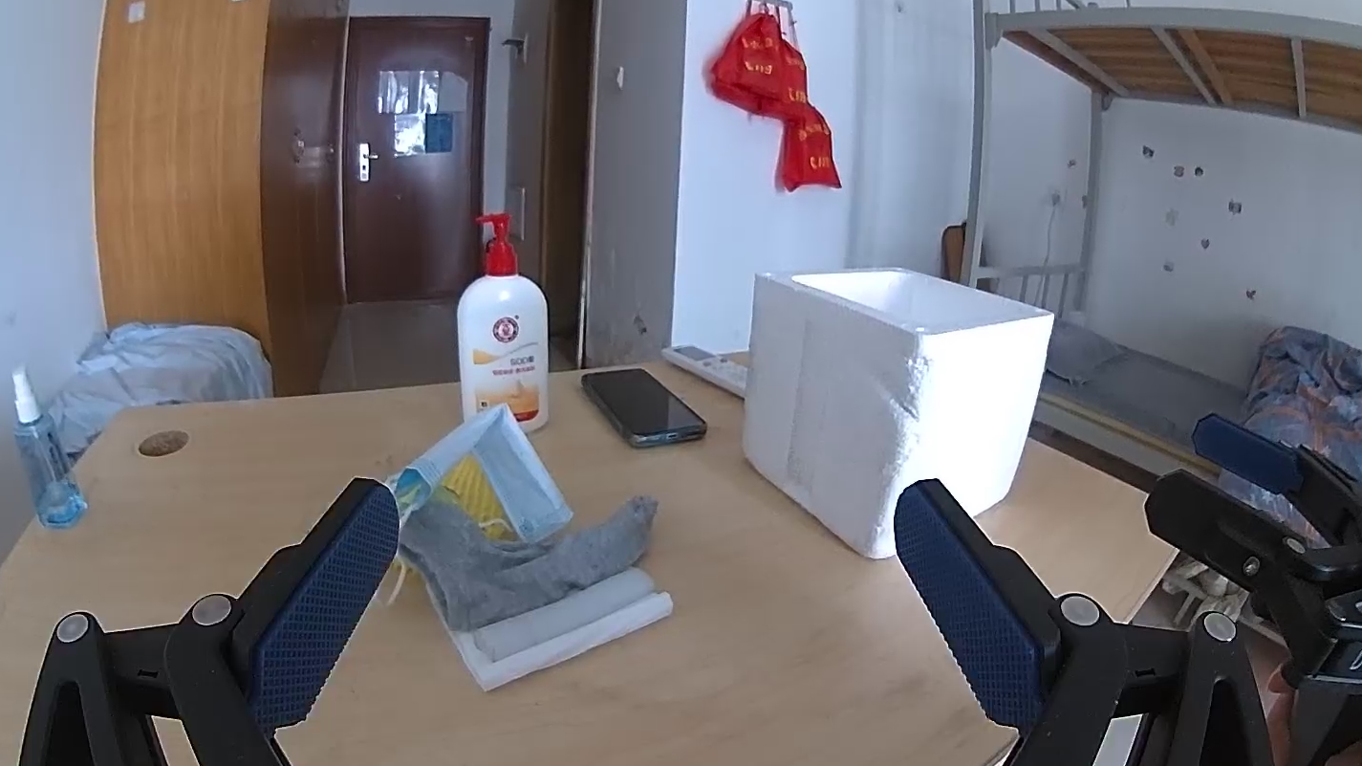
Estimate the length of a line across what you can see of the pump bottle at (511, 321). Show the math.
Actual span: about 8.0 cm
Edges: (457, 323), (547, 321)
Span in the image = sqrt((547 - 457)^2 + (323 - 321)^2) = 90 px
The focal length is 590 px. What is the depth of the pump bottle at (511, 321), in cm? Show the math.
Depth = focal length * actual span / span in the image = 590 * 8.0 / 90 = 52.4 cm
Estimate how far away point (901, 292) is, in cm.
50.1
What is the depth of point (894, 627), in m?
0.286
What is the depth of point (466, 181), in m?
4.011
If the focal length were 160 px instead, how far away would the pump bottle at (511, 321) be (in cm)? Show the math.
Depth = focal length * actual span / span in the image = 160 * 8.0 / 90 = 14.2 cm
